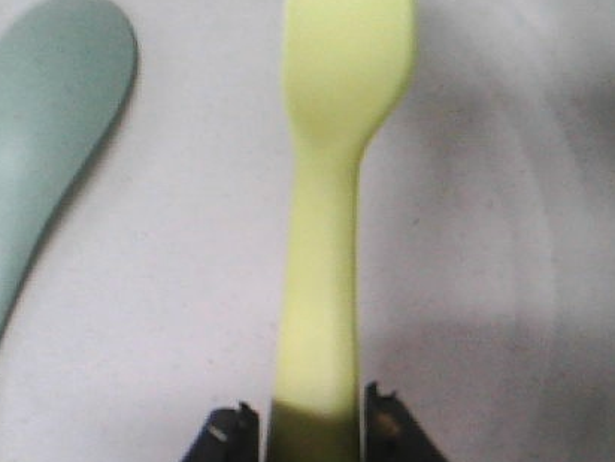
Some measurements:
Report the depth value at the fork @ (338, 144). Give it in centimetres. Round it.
It's 13 cm away.

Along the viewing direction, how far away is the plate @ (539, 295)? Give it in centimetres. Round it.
17 cm, roughly.

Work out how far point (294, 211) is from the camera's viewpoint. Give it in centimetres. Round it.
Close to 12 cm.

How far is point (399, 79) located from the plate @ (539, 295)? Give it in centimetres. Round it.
Looks like 7 cm.

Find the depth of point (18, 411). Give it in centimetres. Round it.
Depth: 18 cm.

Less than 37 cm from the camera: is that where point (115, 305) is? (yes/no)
yes

